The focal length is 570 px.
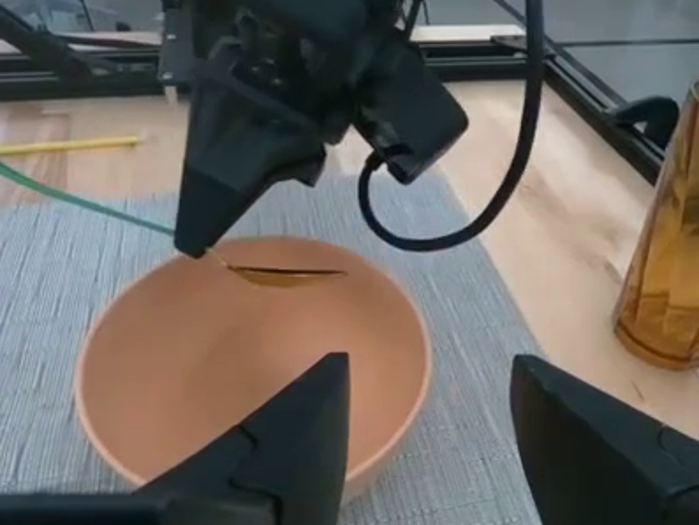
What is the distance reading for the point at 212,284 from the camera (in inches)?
11.38

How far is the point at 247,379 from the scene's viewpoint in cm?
28.8

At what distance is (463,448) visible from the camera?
27.6 cm

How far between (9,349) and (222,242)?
5.21 inches

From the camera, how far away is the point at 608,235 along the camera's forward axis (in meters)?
0.410

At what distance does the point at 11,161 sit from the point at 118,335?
263 millimetres

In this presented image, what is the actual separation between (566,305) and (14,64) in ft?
1.613

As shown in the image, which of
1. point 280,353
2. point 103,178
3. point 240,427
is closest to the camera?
point 240,427

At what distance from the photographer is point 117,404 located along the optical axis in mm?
241

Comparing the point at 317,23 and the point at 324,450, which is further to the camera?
the point at 317,23

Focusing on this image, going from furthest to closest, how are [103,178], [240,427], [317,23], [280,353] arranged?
[103,178]
[280,353]
[317,23]
[240,427]

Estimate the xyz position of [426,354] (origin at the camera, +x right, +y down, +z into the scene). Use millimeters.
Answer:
(32, 38, 229)

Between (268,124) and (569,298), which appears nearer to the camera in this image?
(268,124)

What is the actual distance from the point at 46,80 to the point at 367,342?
1.303ft

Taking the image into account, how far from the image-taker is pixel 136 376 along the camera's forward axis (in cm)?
25.8

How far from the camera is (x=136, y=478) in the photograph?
7.74 inches

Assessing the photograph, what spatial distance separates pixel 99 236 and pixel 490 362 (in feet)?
0.858

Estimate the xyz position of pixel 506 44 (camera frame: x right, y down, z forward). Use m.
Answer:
(0.170, -0.235, 0.611)

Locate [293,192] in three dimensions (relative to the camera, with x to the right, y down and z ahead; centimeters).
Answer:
(-4.2, -5.2, 43.1)

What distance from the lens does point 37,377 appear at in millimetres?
296

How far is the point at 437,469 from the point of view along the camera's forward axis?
0.267m

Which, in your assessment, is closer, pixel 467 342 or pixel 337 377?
pixel 337 377

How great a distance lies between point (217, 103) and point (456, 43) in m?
0.450
